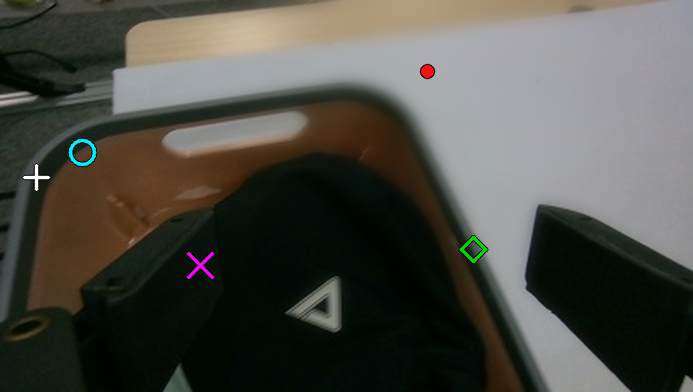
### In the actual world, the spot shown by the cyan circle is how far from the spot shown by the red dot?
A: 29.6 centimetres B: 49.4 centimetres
A: 29.6 centimetres

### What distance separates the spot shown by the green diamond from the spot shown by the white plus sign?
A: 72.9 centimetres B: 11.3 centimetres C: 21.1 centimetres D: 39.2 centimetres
C: 21.1 centimetres

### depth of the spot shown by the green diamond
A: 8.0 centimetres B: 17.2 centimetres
B: 17.2 centimetres

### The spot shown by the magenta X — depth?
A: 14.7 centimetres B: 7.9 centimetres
B: 7.9 centimetres

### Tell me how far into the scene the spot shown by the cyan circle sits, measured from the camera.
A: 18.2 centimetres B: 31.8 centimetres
A: 18.2 centimetres

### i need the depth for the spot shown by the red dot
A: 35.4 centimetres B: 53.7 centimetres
A: 35.4 centimetres

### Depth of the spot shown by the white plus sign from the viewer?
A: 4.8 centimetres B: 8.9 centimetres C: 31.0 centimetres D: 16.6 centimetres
D: 16.6 centimetres

